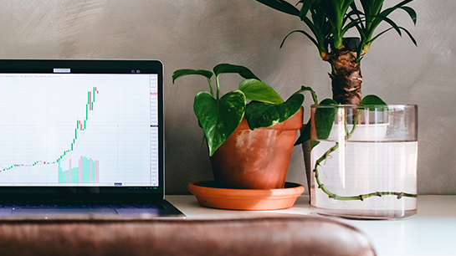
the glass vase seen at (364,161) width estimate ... 0.16 m.
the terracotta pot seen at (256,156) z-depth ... 1.35 m.
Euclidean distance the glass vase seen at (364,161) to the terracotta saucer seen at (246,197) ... 0.18 m.
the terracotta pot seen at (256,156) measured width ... 0.15 m.
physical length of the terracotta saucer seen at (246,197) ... 0.17 m.
